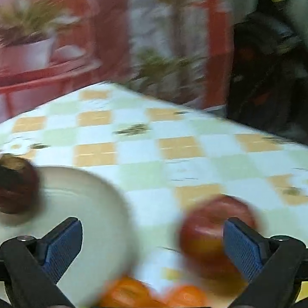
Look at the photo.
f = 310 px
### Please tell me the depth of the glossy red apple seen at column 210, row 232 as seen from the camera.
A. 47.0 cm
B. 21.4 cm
B. 21.4 cm

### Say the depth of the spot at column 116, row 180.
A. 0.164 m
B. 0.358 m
B. 0.358 m

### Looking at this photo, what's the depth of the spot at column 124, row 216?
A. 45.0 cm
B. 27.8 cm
B. 27.8 cm

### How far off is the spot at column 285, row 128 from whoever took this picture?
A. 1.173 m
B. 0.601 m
A. 1.173 m

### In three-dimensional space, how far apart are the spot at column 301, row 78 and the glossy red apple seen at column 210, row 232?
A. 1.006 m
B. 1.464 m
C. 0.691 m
A. 1.006 m

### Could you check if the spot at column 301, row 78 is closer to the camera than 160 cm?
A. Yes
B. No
A. Yes

